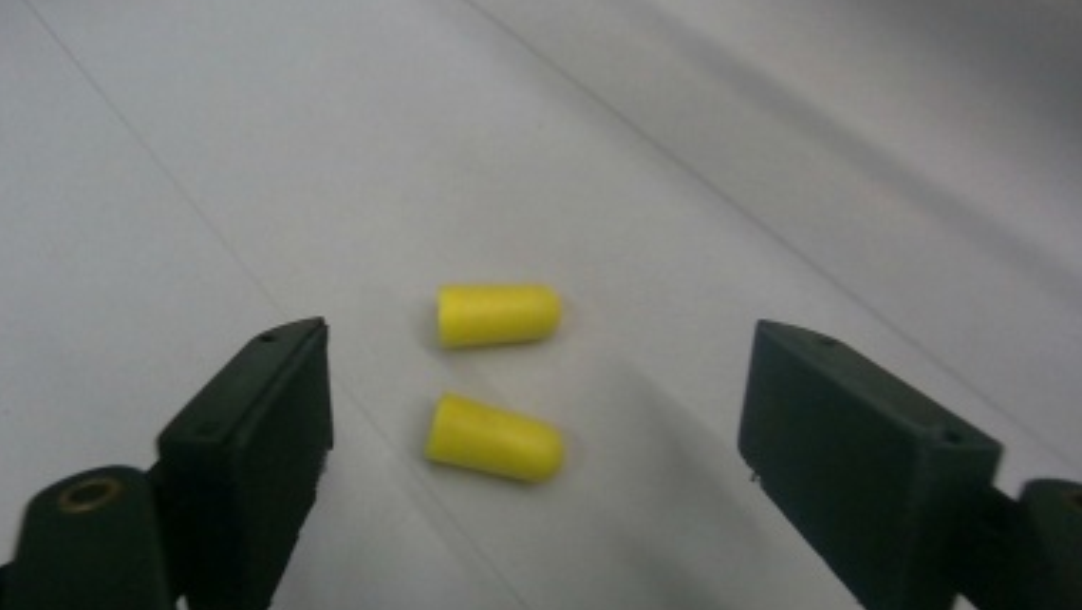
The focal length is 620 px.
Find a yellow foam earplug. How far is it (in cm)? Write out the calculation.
Location: (491, 440)
Opposite edges: (434, 424), (560, 462)
Size in pixels = √((560 − 434)² + (462 − 424)²) = 132 px
Physical size ≈ 2.3 cm
Distance from the camera = focal length × physical size ÷ size in pixels = 620 × 2.3 ÷ 132 = 10.8 cm
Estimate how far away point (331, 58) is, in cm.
16.4
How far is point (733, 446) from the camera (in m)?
0.120
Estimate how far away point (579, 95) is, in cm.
15.6
